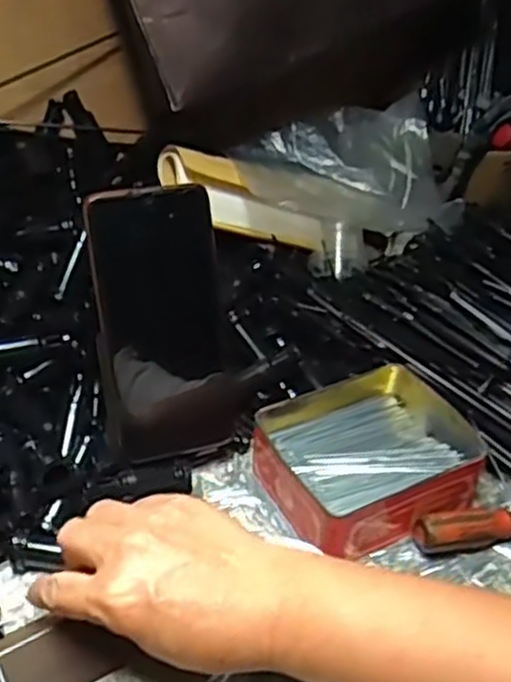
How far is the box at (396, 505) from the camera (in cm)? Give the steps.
Edges: (276, 506), (460, 414)
True size ≈ 13.1 cm
Apparent size = sqrt((460 - 276)^2 + (506 - 414)^2) = 206 px
Focal length ≈ 760 px
Depth = focal length * true size / apparent size = 760 * 13.1 / 206 = 48.3 cm
